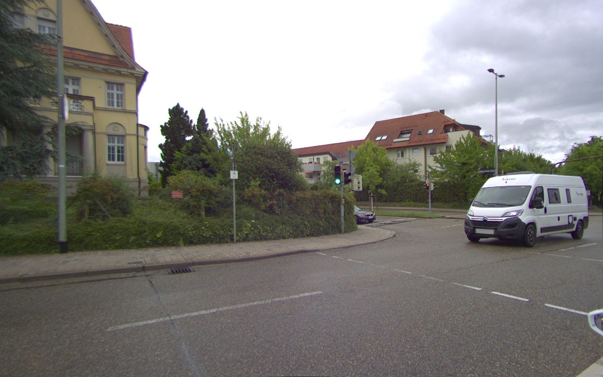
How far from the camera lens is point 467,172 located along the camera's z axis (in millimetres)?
34491

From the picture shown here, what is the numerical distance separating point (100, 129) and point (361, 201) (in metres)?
34.2

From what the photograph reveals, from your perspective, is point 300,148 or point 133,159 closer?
point 133,159

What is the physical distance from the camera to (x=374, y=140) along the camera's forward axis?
51786 millimetres

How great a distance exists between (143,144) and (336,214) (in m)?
20.2

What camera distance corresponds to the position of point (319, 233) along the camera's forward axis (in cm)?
1245

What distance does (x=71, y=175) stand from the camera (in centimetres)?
1681

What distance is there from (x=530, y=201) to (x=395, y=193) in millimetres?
32049

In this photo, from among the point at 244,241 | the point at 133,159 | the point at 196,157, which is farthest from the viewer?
the point at 133,159

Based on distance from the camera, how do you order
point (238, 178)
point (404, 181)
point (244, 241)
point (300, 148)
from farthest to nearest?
point (300, 148), point (404, 181), point (238, 178), point (244, 241)

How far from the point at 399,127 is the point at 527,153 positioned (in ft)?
93.5

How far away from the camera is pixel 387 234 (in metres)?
13.2

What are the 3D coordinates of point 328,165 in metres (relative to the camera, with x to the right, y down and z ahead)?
(2.78, -2.79, 35.00)

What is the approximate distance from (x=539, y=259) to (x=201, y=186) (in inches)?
363

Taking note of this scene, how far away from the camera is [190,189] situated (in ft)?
30.6

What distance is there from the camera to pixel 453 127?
50511 millimetres

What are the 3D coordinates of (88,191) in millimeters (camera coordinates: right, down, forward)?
(-5535, 21, 7958)

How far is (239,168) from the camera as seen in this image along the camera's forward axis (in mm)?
12144

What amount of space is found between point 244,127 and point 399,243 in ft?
34.6

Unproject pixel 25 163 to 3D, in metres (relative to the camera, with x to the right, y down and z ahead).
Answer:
(-9.06, -0.84, 10.08)

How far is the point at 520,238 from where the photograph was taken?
1139 centimetres

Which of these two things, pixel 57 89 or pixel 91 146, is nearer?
pixel 57 89

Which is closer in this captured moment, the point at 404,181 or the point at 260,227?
the point at 260,227
